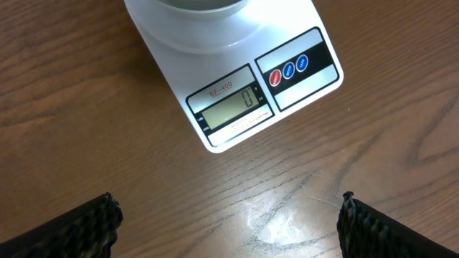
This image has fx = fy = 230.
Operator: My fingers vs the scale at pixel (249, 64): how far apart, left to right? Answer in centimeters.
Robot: 1.7 centimeters to the right
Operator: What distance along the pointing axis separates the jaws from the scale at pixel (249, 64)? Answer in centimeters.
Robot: 14.8 centimeters
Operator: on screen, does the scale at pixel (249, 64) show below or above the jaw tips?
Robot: above
